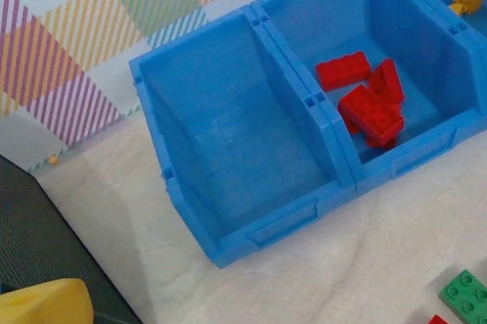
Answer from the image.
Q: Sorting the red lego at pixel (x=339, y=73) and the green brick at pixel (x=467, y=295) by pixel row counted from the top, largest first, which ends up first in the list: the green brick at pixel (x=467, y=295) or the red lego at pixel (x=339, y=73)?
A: The green brick.
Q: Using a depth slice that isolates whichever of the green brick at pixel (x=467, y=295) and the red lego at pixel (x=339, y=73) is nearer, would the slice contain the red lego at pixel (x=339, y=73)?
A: No.
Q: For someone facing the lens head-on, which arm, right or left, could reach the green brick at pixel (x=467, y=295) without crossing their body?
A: Left.
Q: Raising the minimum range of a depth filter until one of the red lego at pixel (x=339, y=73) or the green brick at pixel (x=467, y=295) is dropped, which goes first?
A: The green brick.
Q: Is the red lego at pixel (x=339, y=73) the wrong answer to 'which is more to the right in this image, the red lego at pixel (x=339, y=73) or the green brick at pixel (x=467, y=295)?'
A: Yes.
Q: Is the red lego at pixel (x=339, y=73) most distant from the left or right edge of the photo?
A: Left.
